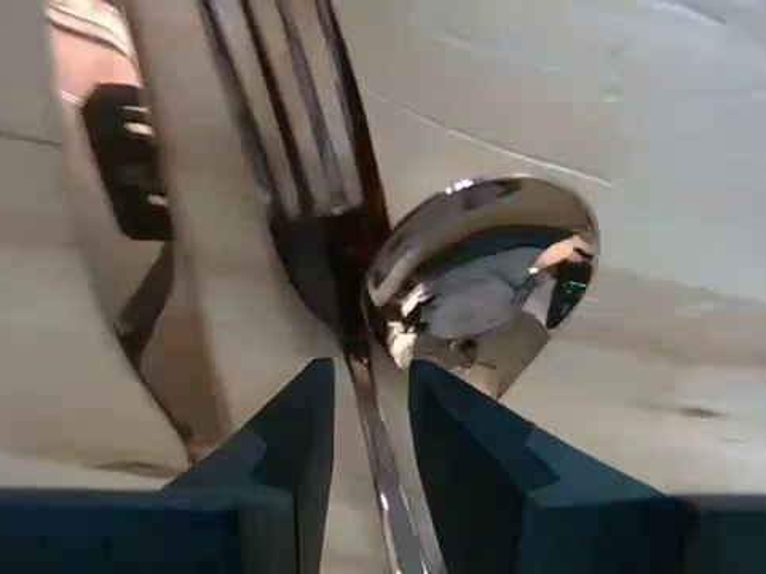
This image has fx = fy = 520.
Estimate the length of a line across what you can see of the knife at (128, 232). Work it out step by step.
Real span ≈ 2.1 cm
Endpoints: (79, 243), (173, 223)
Span in the image = √((173 − 79)² + (243 − 223)²) = 96 px
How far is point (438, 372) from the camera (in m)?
0.097
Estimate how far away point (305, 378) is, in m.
0.093
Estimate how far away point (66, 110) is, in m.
0.093
